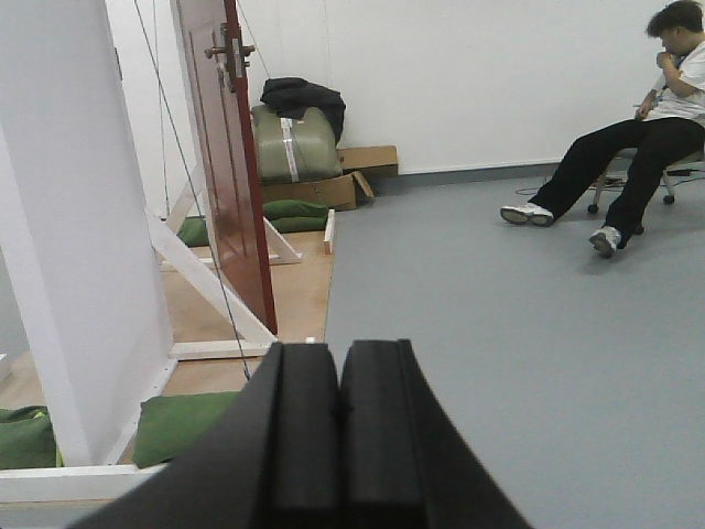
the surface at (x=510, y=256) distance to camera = 2.703m
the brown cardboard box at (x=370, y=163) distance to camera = 3.910m
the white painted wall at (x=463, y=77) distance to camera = 3.980m
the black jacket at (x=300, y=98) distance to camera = 3.814m
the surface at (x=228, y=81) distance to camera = 2.097m
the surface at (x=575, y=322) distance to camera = 2.018m
